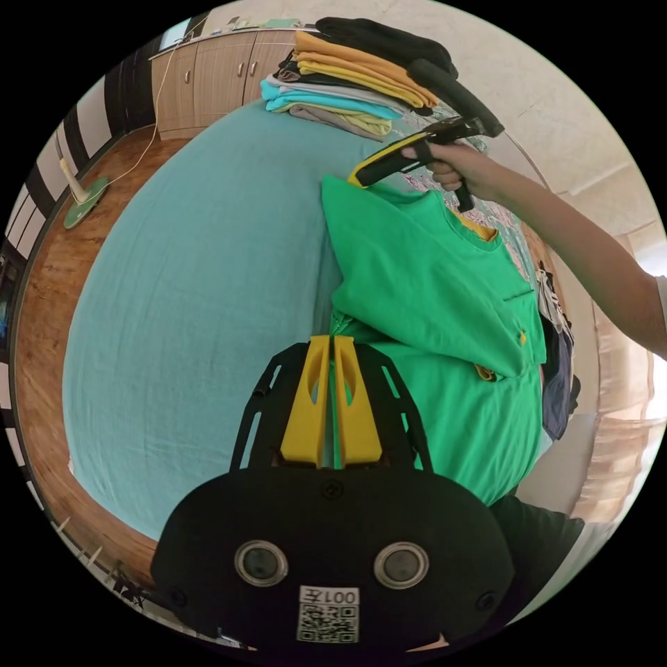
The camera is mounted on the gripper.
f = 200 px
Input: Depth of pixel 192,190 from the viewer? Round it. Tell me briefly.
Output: It's about 16 cm away.
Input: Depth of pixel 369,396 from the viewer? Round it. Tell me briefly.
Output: It's about 8 cm away.
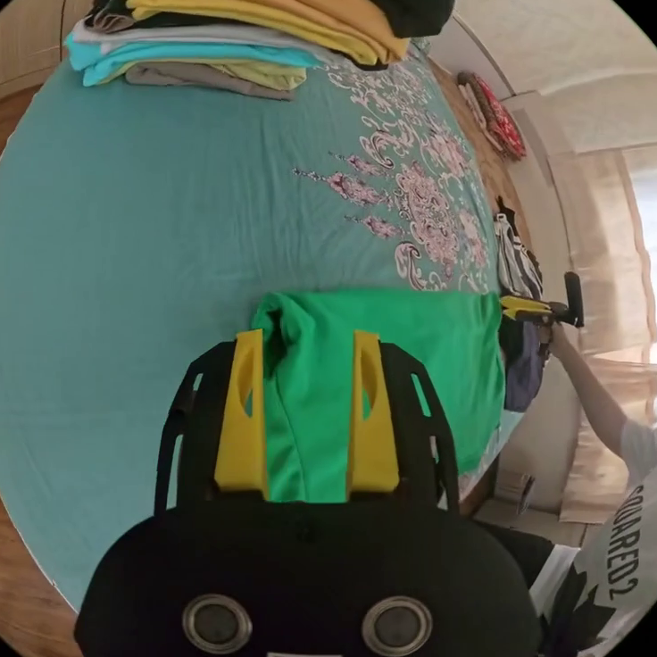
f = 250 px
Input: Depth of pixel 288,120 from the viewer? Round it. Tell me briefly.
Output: It's about 27 cm away.
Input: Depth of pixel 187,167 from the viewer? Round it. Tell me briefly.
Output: It's about 19 cm away.
